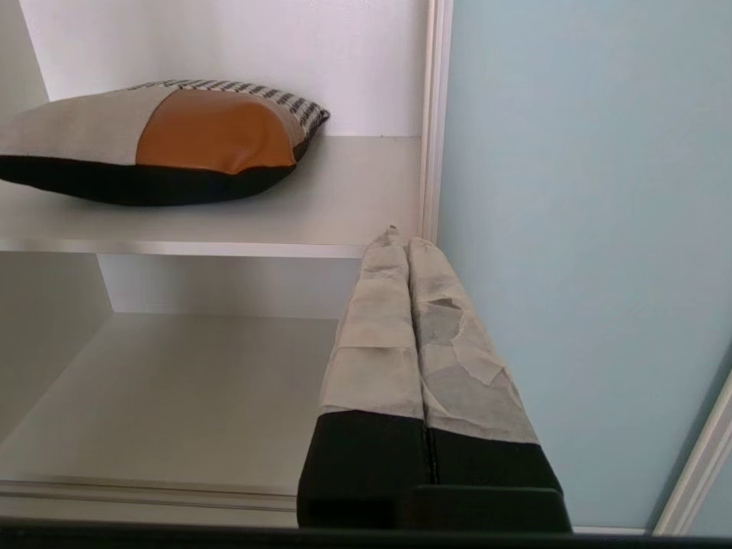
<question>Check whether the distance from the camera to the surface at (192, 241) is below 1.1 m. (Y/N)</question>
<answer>Y</answer>
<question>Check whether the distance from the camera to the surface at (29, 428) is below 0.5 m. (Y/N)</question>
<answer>N</answer>
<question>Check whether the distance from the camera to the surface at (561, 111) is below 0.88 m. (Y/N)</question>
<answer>Y</answer>
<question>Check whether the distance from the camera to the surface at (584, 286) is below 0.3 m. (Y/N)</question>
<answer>N</answer>
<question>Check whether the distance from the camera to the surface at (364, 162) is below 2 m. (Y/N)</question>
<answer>Y</answer>
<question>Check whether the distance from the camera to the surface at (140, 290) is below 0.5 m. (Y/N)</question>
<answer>N</answer>
